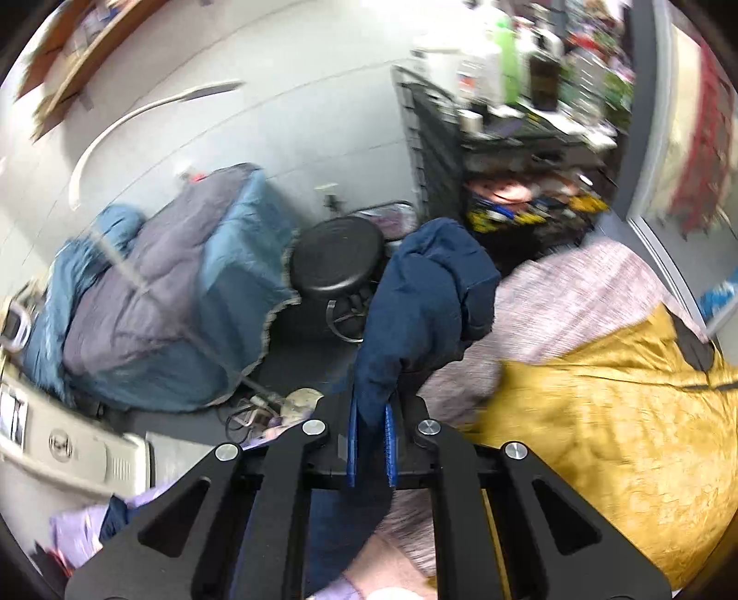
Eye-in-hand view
<question>Which of the surface at (232,433) or the surface at (555,204) is the shorter distance from the camera?
A) the surface at (555,204)
B) the surface at (232,433)</question>
<answer>A</answer>
<question>Depth reading at the surface at (327,261)?
A) 6482 mm
B) 1709 mm
C) 3328 mm
D) 877 mm</question>
<answer>D</answer>
<question>What's the as-the-crow-flies distance from the surface at (232,433) to the surface at (394,98)?
A) 1488 mm
B) 781 mm
C) 5396 mm
D) 2833 mm</question>
<answer>A</answer>
